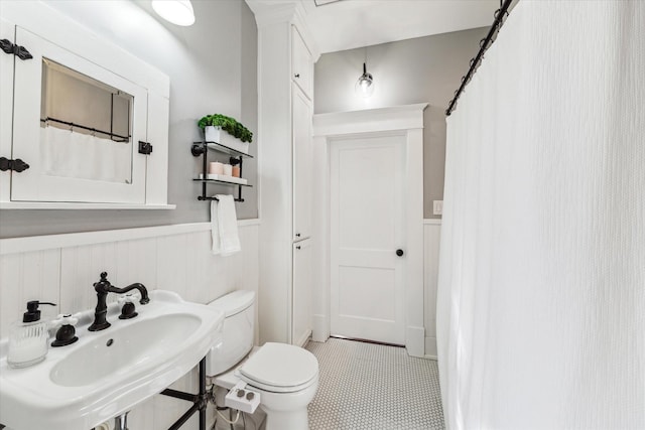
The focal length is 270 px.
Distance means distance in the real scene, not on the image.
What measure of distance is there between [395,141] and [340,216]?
0.88 metres

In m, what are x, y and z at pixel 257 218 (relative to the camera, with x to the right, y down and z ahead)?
(-0.50, 0.02, 2.07)

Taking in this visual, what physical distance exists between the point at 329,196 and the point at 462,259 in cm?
149

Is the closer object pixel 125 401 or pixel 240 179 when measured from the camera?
pixel 125 401

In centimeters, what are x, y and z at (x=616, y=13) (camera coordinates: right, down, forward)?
(51, -35, 46)

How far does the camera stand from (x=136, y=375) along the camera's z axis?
0.65 meters

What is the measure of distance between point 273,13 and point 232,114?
0.90 m

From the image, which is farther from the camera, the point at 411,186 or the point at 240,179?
the point at 411,186

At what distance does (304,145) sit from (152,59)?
4.22 feet

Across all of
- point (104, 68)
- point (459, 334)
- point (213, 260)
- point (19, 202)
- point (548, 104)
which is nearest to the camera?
point (548, 104)

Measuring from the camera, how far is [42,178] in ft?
2.66

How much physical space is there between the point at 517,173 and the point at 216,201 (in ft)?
4.66

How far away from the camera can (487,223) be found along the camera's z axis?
3.27 ft

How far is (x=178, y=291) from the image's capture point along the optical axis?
1.32 meters

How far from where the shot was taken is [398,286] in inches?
98.3

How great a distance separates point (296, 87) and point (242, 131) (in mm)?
767

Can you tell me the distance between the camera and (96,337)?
860 millimetres

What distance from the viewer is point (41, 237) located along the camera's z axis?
81cm

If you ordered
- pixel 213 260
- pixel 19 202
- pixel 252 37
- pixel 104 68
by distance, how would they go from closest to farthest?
pixel 19 202 → pixel 104 68 → pixel 213 260 → pixel 252 37

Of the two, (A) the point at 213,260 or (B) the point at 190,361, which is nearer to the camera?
(B) the point at 190,361

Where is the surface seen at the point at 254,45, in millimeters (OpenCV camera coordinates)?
(-514, -1280, 2018)

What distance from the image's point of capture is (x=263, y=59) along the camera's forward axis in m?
2.06

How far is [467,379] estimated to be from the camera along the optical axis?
1.12m
